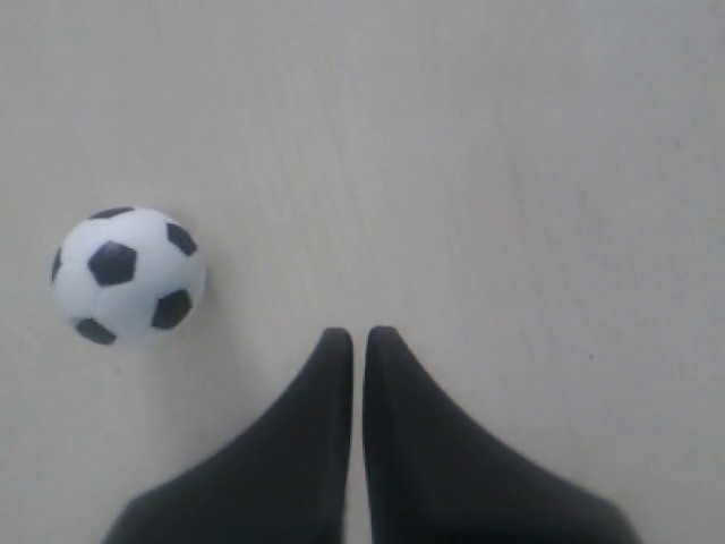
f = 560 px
how much sideways and how much vertical for the gripper to target the tiny black-and-white soccer ball at (129, 269)
I need it in cm. Leave out the unit. Positive means right and up. (-5.4, 2.2)
Distance the end effector must still advance to draw level with the tiny black-and-white soccer ball at (129, 269), in cm? Leave out the unit. 1.7
